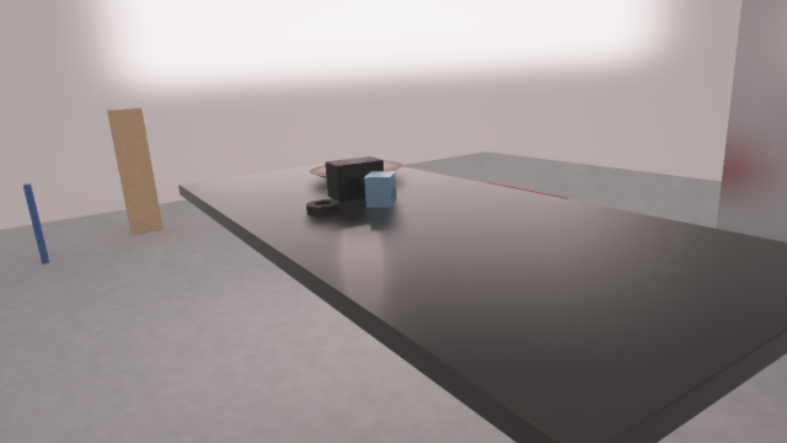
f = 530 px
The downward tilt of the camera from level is 15°.
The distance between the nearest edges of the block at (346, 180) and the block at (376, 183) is 2.7 centimetres.
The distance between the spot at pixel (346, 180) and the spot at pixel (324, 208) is 13.0 centimetres.
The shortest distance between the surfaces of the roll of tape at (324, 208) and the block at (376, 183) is 5.5 centimetres.
